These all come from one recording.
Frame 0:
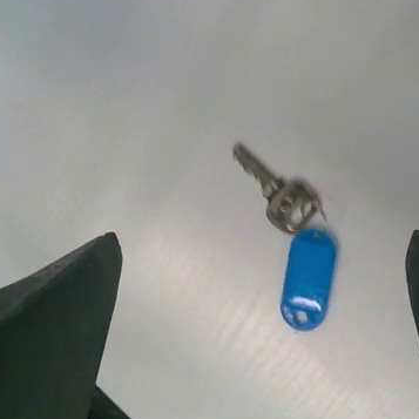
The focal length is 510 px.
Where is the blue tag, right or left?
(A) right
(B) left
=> (A)
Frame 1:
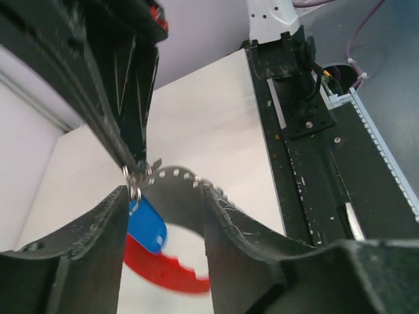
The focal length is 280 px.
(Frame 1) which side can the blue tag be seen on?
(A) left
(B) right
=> (A)
